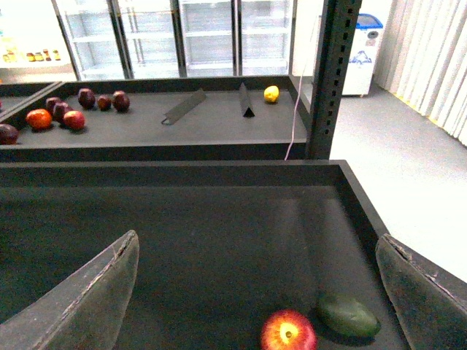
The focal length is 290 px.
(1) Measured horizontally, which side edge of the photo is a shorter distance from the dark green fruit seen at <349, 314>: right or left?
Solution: right
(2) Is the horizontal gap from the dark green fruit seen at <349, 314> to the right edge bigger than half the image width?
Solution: no
